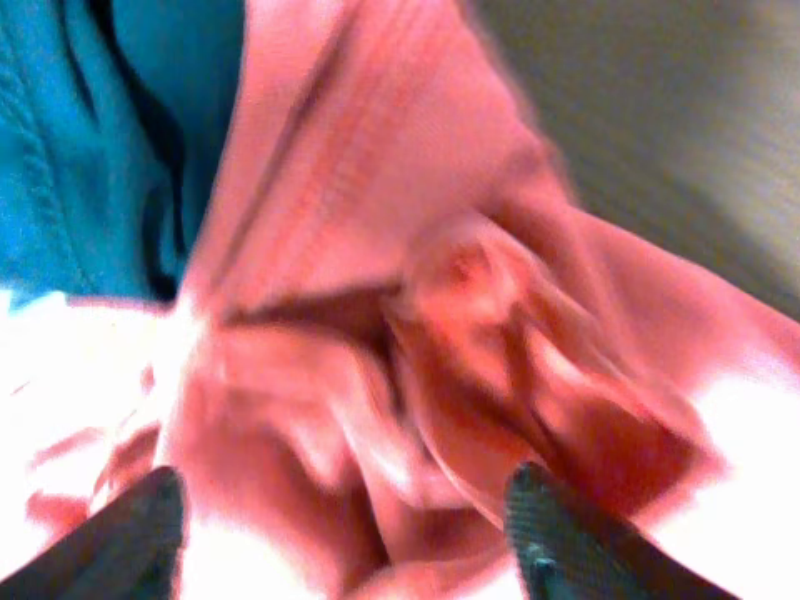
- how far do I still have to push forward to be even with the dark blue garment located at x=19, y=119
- 0.012 metres.
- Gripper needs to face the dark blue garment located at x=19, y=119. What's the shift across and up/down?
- Left: 0.048 metres; up: 0.061 metres.
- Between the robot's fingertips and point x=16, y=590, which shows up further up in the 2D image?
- The robot's fingertips.
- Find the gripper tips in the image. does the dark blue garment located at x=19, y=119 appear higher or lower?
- Higher.
